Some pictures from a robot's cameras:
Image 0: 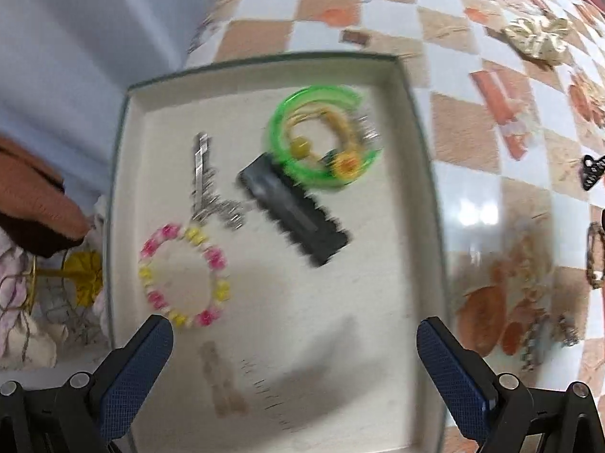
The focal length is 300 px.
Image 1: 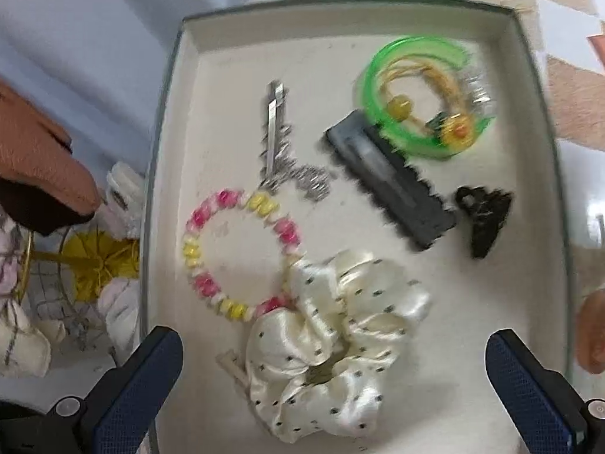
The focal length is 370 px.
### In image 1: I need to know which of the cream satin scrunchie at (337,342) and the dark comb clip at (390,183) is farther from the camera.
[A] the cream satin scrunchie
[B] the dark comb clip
[B]

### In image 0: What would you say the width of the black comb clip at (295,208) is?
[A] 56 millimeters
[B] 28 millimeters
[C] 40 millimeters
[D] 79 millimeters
[B]

